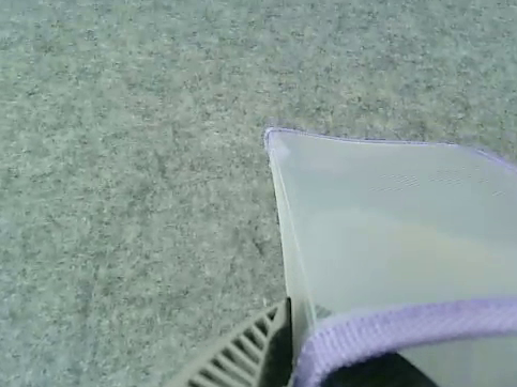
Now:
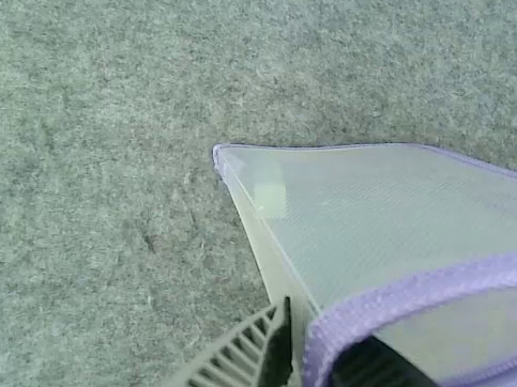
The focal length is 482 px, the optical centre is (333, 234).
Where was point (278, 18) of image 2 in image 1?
[353, 50]
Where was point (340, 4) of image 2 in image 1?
[407, 33]
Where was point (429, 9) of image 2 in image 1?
[490, 27]
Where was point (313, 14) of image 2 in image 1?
[383, 43]
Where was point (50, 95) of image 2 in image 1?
[161, 131]
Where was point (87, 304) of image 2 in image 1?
[202, 312]
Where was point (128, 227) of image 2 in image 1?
[238, 235]
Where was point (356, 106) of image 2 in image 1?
[440, 111]
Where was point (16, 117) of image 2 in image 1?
[131, 150]
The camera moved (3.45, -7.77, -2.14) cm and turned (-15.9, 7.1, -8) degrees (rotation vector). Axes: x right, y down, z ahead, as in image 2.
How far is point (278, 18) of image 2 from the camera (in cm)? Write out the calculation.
Match in image 1: (353, 50)
Lens distortion: small
Without the rotation = (353, 50) rotated by (15.9, -7.1, 8) degrees = (331, -125)
Shift in y = -125 - 18 = -143 px
Pixels from centre = -125 - 234 = -359 px
Depth = (focal length * move down - pixels from centre * move ahead) / shift = (482 * (-7.77) - (-359) * (-2.14)) / (-143) = (-3745.14 - 768.26) / (-143) = -4513.4 / (-143) = 31.6 cm
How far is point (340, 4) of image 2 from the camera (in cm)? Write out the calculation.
Match in image 1: (407, 33)
Lens distortion: small
Without the rotation = (407, 33) rotated by (15.9, -7.1, 8) degrees = (396, -133)
Shift in y = -133 - 4 = -137 px
Pixels from centre = -133 - 234 = -367 px
Depth = (focal length * move down - pixels from centre * move ahead) / shift = (482 * (-7.77) - (-367) * (-2.14)) / (-137) = (-3745.14 - 785.38) / (-137) = -4530.52 / (-137) = 33.1 cm
